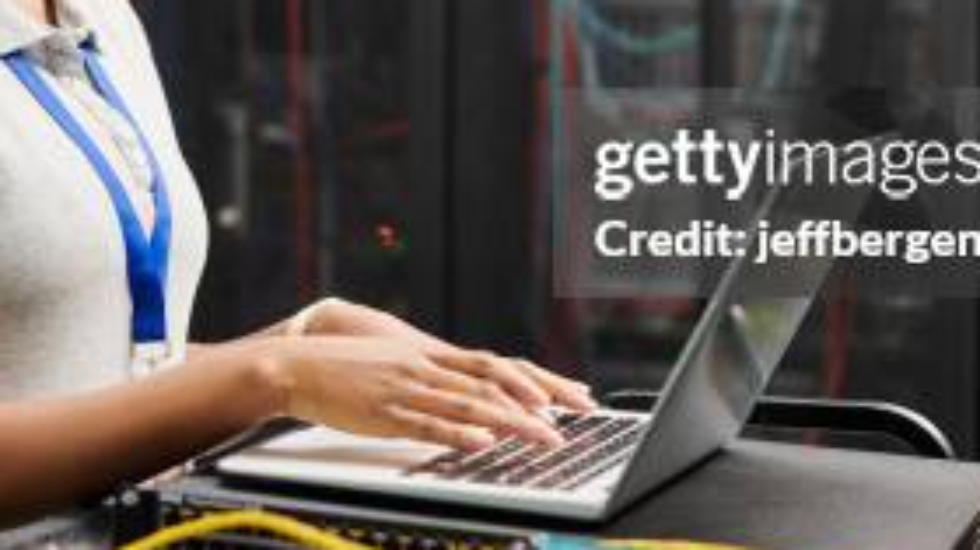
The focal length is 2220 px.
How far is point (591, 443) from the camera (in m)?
1.26
